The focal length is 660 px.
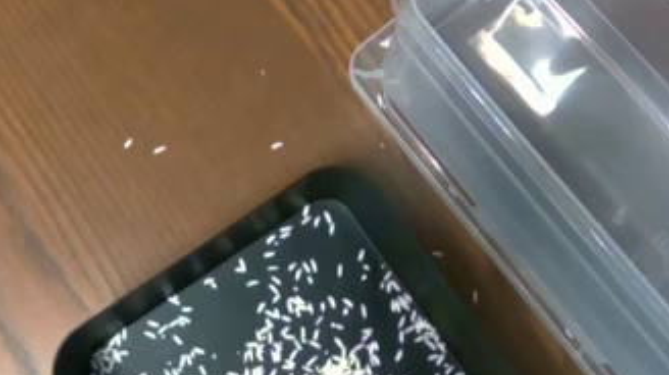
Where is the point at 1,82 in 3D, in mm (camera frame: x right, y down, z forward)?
(-196, -62, 365)

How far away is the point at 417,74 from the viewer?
0.332 meters

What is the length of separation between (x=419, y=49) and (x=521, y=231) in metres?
0.119

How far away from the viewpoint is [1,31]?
0.371 metres

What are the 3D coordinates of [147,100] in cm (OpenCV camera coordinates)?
(-10.9, -5.1, 37.6)

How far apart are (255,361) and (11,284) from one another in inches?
5.60

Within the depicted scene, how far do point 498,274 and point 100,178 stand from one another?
22.8cm

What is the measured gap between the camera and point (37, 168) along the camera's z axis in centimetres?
35.8

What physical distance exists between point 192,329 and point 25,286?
0.317ft

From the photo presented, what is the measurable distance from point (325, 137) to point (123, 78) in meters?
0.123

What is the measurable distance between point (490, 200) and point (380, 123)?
2.94 inches

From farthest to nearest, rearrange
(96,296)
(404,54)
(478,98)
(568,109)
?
(568,109) > (96,296) > (404,54) > (478,98)

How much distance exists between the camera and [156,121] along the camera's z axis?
0.374m

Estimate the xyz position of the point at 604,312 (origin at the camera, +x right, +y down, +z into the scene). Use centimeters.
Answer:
(13.1, 6.2, 35.1)

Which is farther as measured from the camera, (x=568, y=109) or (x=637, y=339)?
(x=568, y=109)

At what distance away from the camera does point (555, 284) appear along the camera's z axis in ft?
1.222

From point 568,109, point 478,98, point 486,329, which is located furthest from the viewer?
point 568,109

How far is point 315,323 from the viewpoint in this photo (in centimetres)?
36.1

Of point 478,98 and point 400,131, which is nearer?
point 478,98

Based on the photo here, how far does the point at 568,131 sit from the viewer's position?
404 mm

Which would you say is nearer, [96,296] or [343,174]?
[96,296]

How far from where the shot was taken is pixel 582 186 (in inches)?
15.71

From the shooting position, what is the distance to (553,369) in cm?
37.7
